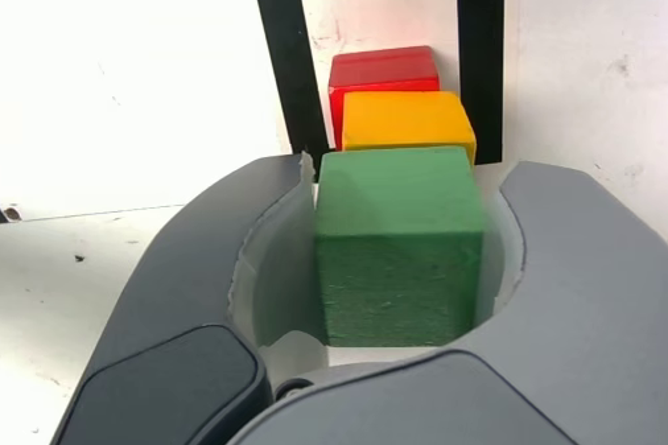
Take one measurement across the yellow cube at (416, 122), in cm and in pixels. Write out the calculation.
True size ≈ 4.1 cm
Edges: (345, 114), (471, 129)
Size in the image = √((471 − 345)² + (129 − 114)²) = 127 px
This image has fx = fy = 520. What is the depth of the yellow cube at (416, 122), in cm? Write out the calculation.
Depth = focal length × true size / size in the image = 520 × 4.1 / 127 = 16.8 cm
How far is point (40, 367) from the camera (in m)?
0.360
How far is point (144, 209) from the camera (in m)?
0.274
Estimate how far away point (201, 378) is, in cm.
6.8
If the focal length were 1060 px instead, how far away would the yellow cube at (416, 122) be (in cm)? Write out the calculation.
Depth = focal length × true size / size in the image = 1060 × 4.1 / 127 = 34.2 cm
